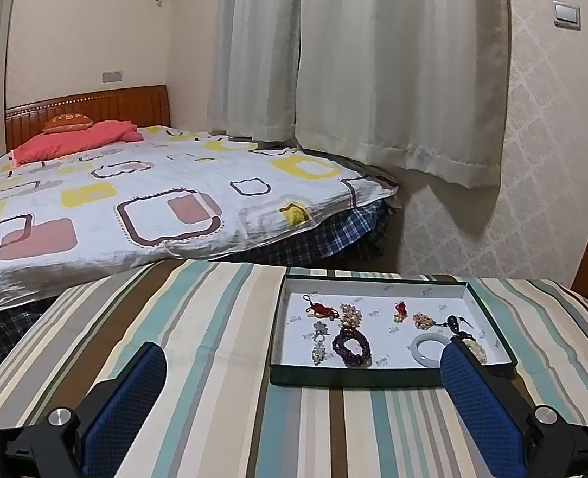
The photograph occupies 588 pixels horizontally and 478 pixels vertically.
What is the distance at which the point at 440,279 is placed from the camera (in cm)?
64.5

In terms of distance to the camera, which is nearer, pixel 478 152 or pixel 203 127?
pixel 478 152

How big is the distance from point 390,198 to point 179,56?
7.061 ft

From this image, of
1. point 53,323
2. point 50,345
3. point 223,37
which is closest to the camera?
point 50,345

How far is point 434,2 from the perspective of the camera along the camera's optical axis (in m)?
0.801

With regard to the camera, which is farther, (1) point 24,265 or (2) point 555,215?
(2) point 555,215

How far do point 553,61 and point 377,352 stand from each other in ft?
3.158

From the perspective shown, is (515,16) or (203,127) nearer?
(515,16)

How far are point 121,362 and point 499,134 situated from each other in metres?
1.085

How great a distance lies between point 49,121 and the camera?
1.693 meters

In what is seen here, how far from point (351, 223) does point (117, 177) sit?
82.8 centimetres

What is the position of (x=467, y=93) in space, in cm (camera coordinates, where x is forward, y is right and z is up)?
(80.2, 49.4, 42.5)

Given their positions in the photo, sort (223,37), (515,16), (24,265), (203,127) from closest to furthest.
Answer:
(24,265) < (515,16) < (223,37) < (203,127)

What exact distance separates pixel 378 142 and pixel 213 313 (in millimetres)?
840

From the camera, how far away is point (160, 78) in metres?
2.477

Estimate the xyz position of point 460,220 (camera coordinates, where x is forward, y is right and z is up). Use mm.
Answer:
(1042, 568, 67)

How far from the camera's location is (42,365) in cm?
34.8

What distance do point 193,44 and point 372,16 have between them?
5.701 feet

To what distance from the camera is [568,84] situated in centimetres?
64.1

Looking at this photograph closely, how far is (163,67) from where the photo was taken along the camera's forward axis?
2450 millimetres

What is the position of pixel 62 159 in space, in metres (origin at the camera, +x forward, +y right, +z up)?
(1.522, -1.313, 0.459)

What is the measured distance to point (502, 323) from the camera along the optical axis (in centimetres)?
48.1

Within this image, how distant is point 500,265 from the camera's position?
963mm
